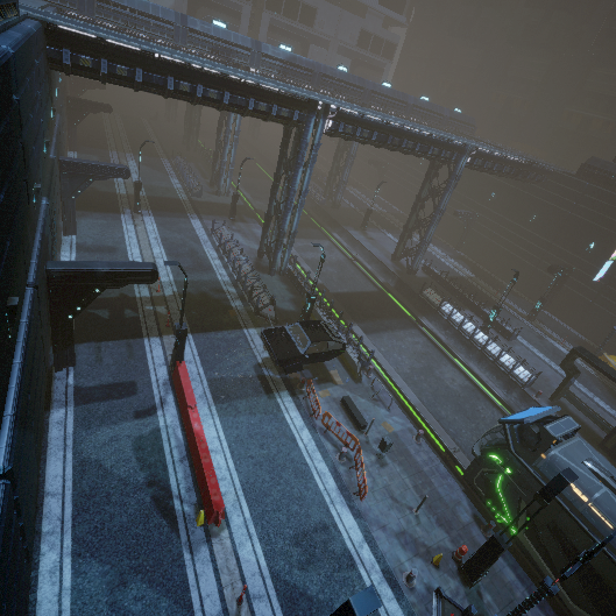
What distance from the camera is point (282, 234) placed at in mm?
25268

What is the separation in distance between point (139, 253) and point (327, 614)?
72.2 ft

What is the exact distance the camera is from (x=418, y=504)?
50.0 ft

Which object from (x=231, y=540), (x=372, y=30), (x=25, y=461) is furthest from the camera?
(x=372, y=30)

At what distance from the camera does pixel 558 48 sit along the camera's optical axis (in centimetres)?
4394

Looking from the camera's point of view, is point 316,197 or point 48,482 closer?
point 48,482

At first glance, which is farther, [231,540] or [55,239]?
[55,239]

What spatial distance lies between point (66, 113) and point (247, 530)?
128 ft

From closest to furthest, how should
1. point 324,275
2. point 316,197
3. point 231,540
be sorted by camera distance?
1. point 231,540
2. point 324,275
3. point 316,197

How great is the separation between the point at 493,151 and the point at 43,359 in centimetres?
3193

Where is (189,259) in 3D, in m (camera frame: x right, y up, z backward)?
(-8.10, 3.47, -26.20)

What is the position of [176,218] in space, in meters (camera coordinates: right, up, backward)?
(-10.66, 7.45, -30.93)

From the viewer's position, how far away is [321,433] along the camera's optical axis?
16927mm

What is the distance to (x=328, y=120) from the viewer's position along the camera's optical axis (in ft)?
73.2

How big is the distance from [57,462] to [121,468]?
1.98 metres

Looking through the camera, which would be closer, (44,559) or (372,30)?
(44,559)

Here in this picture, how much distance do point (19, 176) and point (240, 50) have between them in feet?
92.9

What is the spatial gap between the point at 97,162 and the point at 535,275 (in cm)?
3854

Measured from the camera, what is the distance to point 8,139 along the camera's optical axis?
7.43 meters

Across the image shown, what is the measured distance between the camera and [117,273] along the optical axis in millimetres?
14720

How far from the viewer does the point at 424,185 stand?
103 feet

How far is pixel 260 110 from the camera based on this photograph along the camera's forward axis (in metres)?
20.1

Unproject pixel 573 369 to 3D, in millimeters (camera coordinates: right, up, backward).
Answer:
(16544, -3794, -22337)
